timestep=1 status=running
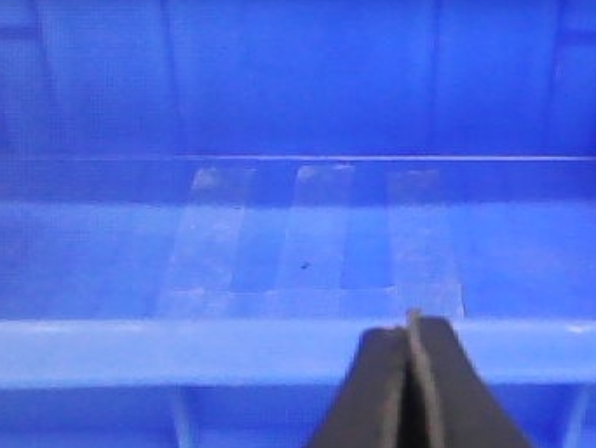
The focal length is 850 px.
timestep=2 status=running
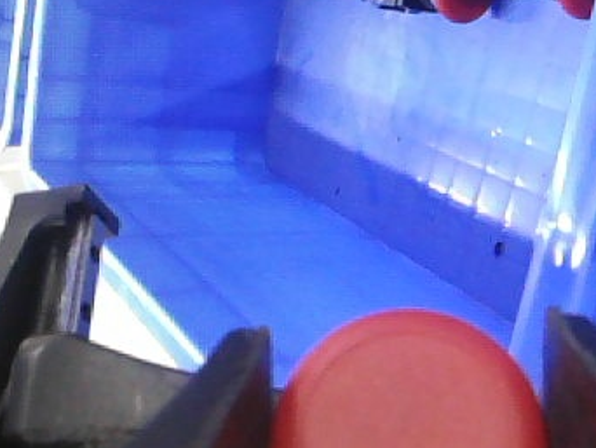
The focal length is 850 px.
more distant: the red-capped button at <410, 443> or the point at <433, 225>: The point at <433, 225>
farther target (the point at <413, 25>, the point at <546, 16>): The point at <413, 25>
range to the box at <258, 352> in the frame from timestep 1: 5.6 in
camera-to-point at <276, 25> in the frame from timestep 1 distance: 15.8 in
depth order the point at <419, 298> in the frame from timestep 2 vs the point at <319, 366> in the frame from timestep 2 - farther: The point at <419, 298> in the frame from timestep 2
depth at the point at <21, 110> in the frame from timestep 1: 17.3 in
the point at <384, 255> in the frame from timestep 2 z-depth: 18.2 in
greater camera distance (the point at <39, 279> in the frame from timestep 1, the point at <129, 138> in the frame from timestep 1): The point at <129, 138> in the frame from timestep 1
